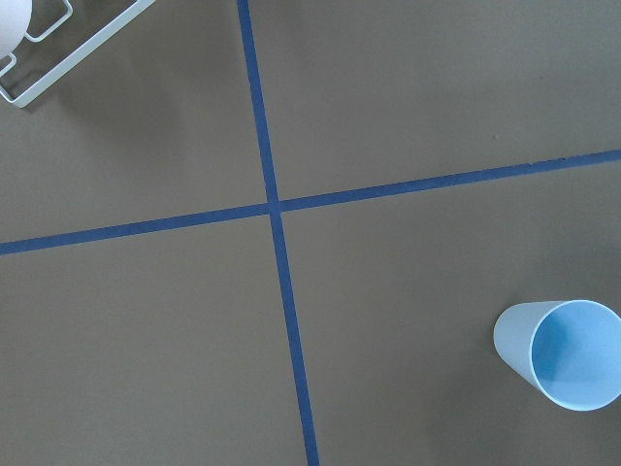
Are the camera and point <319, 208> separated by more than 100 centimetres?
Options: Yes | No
No
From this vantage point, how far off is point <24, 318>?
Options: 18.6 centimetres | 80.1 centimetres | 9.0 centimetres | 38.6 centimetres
38.6 centimetres
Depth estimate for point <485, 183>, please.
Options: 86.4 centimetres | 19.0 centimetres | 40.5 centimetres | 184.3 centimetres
40.5 centimetres
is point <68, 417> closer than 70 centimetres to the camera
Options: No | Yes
Yes
